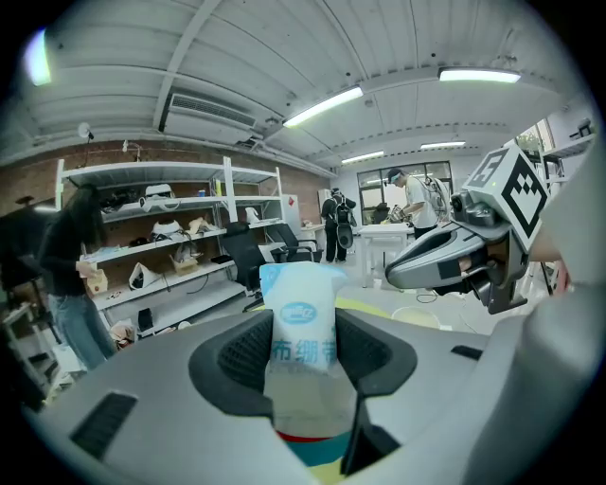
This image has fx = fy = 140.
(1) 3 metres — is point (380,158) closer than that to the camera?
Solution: Nope
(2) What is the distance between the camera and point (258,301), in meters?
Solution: 1.72 metres
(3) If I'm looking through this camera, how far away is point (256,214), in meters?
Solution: 2.32 metres
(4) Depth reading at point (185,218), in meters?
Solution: 1.79 metres
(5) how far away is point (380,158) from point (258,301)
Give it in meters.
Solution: 6.45 metres
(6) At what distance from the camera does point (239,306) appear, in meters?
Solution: 1.79 metres
